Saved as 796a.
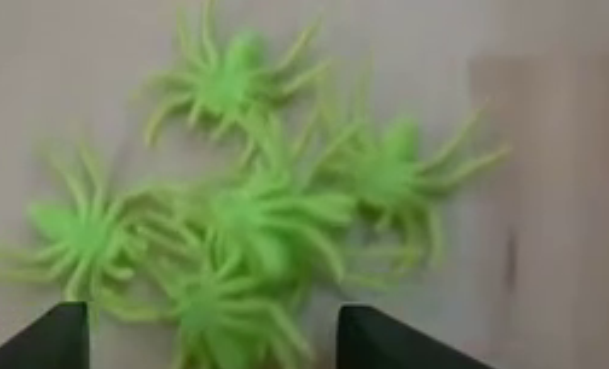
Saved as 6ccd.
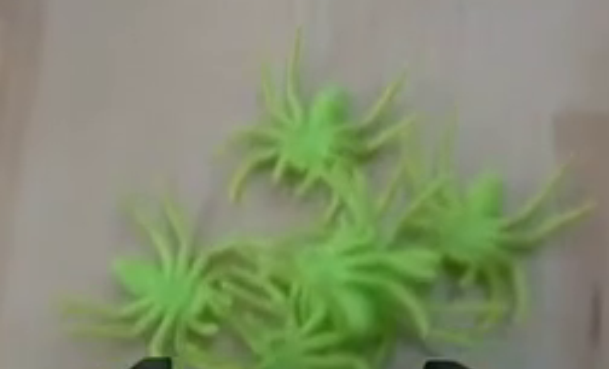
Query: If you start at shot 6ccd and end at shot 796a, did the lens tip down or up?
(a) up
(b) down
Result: b
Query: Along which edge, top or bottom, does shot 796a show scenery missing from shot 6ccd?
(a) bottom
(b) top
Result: a
